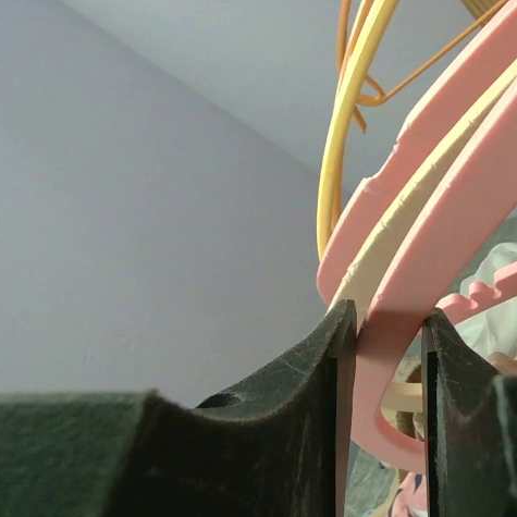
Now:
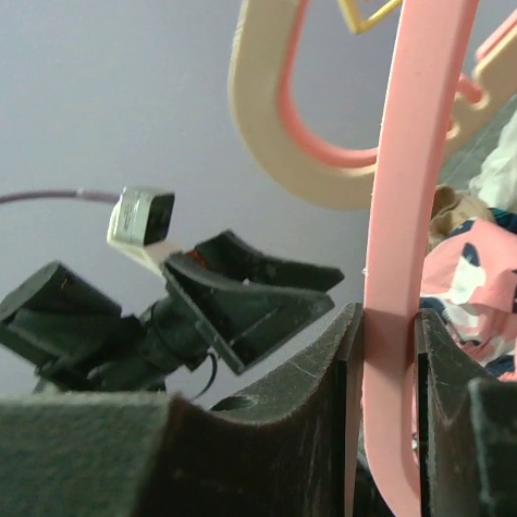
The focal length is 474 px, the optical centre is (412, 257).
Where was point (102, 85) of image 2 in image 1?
[36, 318]
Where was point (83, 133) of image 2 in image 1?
[13, 376]
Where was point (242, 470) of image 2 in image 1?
on the gripper
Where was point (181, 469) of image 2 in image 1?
on the gripper
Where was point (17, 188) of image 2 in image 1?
out of view
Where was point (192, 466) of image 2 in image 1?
on the gripper
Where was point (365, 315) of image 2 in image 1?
moved
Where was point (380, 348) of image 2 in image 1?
moved
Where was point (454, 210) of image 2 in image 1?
hidden
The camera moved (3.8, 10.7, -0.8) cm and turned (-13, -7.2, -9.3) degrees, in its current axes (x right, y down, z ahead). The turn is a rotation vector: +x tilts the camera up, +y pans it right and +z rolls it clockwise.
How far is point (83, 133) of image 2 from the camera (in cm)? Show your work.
Match in image 1: (13, 376)
Lens distortion: too large to triangulate
Estimated depth ≈ 66.2 cm
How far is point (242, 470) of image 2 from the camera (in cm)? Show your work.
Match in image 1: it moves with the camera, so can't triangulate
Estimated depth ≈ 5.0 cm
